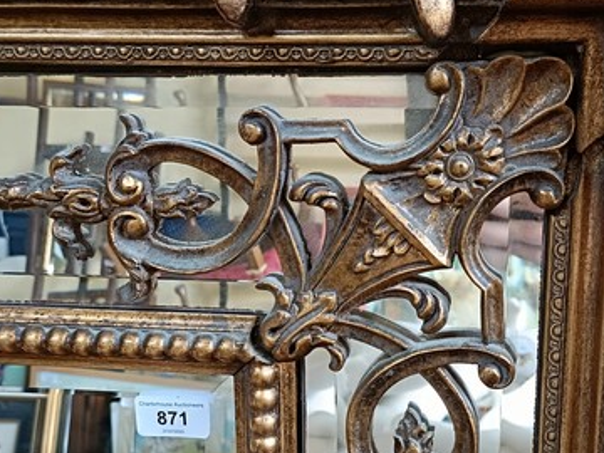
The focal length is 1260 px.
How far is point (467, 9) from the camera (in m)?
0.747
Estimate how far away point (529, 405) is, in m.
0.796
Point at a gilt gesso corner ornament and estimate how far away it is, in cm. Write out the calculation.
Position in the image: (353, 267)
Endpoints: (121, 116), (504, 383)
Span in the image = sqrt((504 - 121)^2 + (383 - 116)^2) = 467 px
Physical span: about 28.7 cm
Distance from the camera = focal length * physical span / span in the image = 1260 * 28.7 / 467 = 77.4 cm
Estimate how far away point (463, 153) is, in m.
0.762
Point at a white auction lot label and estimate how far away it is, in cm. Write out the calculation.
Position in the image: (173, 413)
Endpoints: (136, 411), (210, 415)
Span in the image = sqrt((210 - 136)^2 + (415 - 411)^2) = 74 px
Physical span: about 4.8 cm
Distance from the camera = focal length * physical span / span in the image = 1260 * 4.8 / 74 = 81.7 cm
